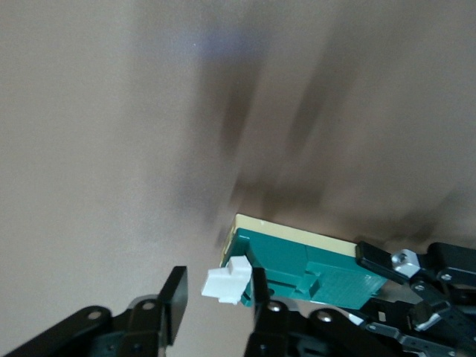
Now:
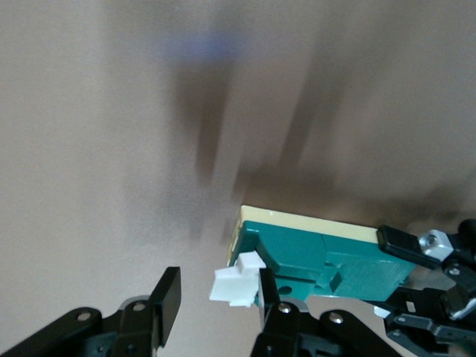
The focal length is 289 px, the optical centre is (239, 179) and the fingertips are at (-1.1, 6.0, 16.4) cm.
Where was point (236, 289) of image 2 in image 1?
[226, 288]
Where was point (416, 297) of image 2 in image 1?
[387, 308]
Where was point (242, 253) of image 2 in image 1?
[233, 256]
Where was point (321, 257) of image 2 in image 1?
[303, 266]
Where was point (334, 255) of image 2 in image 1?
[314, 265]
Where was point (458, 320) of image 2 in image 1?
[422, 331]
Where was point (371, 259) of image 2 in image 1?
[347, 270]
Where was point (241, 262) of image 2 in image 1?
[231, 264]
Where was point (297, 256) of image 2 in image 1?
[282, 263]
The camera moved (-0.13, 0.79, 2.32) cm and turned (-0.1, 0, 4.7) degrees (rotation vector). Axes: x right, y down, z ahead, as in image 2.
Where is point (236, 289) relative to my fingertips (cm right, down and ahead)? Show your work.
In image 1: (226, 288)
Lens distortion: small
With the camera's turn undone = (226, 288) rotated by (0.1, 0, -4.7) degrees = (235, 288)
Disparity in x = 235 - 236 = -1 px, too small to triangulate
Depth ≈ 16.2 cm
Right of the camera = (x - centre x) · depth / focal length = (236 - 239) · 16.2 / 289 = -0.2 cm
Down from the camera = (y - centre y) · depth / focal length = (289 - 179) · 16.2 / 289 = 6.2 cm
From the fingertips = (right, down, depth) - fingertips = (-0.2, 6.2, 16.2) - (-1.1, 6.0, 16.4) = (0.9, 0.2, -0.2) cm
Would closing now pinch that exact spot? yes
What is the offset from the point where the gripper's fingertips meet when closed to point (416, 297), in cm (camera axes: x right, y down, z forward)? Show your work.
In image 1: (387, 308)
Lens distortion: small
With the camera's turn undone = (387, 308) rotated by (0.1, 0, -4.7) degrees = (397, 295)
Disparity in x = 397 - 416 = -19 px
Pixels from centre = 397 - 239 = 158 px
Depth = (focal length · move right - pixels from centre · move ahead) / disparity = (289 · (-0.13) - 158 · 2.32) / (-19) = (-37.57 - 366.56) / (-19) = -404.13 / (-19) = 21.3 cm
Right of the camera ≈ 13.2 cm
Down from the camera ≈ 8.8 cm
From the fingertips = (right, down, depth) - fingertips = (13.2, 8.8, 21.3) - (-1.1, 6.0, 16.4) = (14.3, 2.8, 4.9) cm
Would closing now pinch that exact spot? no
